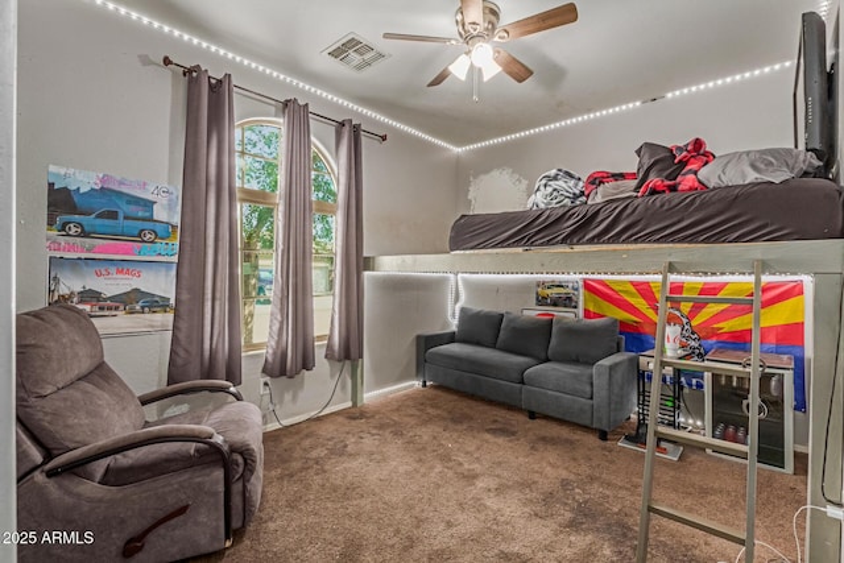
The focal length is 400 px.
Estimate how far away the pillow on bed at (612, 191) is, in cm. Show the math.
Edge pixels: (590, 195), (635, 186)
True span: about 31.0 cm
Span in the image = sqrt((635 - 590)^2 + (195 - 186)^2) = 46 px
Depth = focal length * true span / span in the image = 400 * 31.0 / 46 = 269.6 cm
